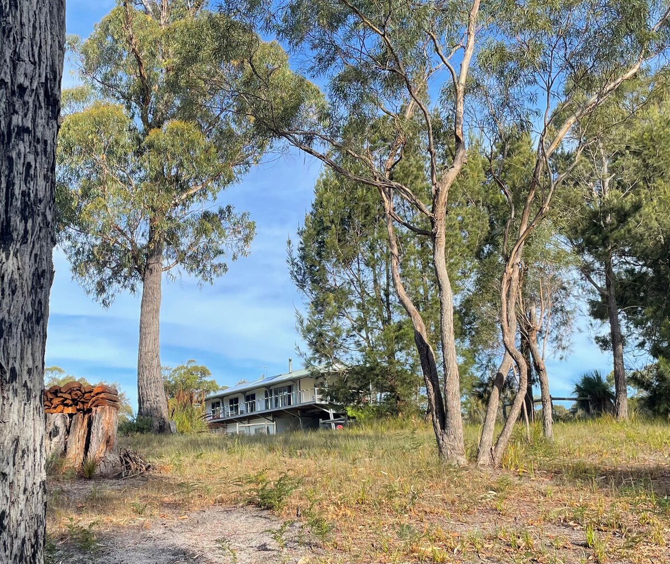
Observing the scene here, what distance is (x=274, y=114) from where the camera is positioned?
9.10m

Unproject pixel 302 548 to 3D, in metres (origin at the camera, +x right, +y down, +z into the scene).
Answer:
(-0.24, 2.00, 4.52)

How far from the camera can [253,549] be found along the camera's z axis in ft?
14.9

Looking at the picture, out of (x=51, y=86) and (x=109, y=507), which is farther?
(x=109, y=507)

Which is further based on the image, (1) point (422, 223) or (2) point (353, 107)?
(1) point (422, 223)

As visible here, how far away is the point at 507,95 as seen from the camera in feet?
31.9

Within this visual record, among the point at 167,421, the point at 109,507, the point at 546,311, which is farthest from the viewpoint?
the point at 167,421

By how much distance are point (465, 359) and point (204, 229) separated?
27.5ft

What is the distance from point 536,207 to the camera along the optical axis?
14.3 m

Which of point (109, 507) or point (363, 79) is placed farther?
point (363, 79)

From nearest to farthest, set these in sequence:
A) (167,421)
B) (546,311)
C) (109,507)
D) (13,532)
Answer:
(13,532) → (109,507) → (546,311) → (167,421)

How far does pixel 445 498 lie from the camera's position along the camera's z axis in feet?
19.4

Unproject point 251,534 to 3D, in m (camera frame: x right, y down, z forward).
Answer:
(-0.68, 2.06, 4.92)

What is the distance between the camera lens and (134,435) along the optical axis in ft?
44.4

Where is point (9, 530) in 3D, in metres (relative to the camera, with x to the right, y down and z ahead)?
(-1.48, 1.13, 2.75)

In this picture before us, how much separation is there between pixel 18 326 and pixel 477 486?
5.09 meters

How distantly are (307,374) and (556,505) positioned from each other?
26653 mm

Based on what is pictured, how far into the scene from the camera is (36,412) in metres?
2.99

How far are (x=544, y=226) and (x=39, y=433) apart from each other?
11052 millimetres

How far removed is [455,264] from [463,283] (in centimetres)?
85

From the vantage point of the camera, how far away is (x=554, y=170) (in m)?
18.8

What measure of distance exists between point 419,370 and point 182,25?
10224 millimetres

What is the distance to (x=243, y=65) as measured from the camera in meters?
9.83
